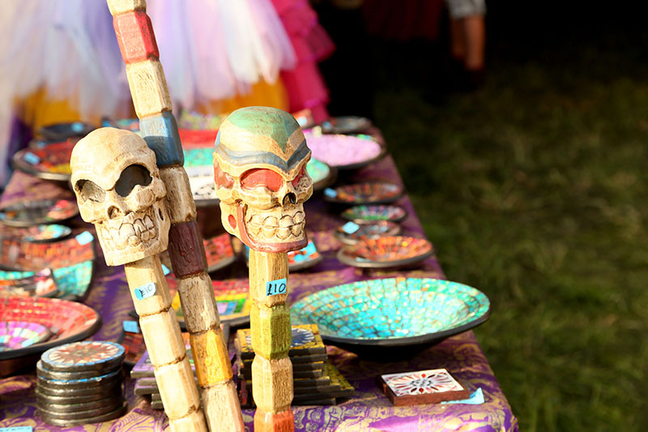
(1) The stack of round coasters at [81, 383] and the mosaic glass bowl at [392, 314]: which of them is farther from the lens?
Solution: the mosaic glass bowl
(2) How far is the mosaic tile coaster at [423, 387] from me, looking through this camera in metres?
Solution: 1.23 meters
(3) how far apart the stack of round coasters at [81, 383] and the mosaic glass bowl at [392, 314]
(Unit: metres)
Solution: 0.41 meters
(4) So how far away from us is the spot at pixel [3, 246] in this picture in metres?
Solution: 1.65 meters
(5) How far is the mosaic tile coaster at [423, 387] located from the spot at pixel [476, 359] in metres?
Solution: 0.12 meters
